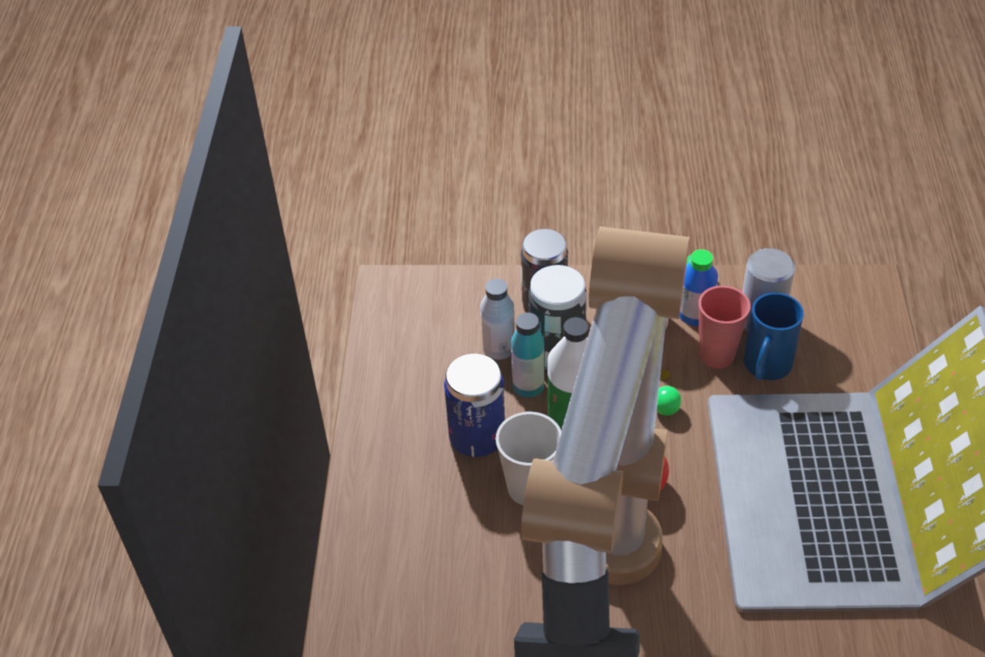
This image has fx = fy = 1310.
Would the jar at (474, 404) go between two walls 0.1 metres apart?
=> yes
